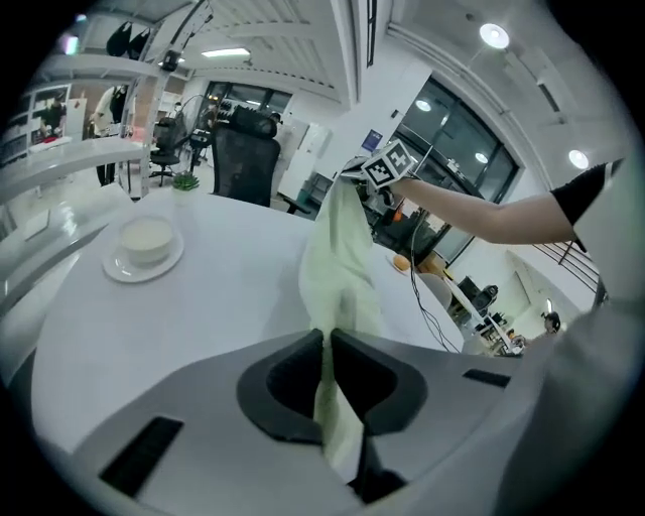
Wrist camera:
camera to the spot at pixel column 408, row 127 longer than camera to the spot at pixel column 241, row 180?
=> yes
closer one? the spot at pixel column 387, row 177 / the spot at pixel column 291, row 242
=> spot at pixel column 387, row 177
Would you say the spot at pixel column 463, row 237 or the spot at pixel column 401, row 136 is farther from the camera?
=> spot at pixel column 463, row 237
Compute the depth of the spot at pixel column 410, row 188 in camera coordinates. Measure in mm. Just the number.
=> 299
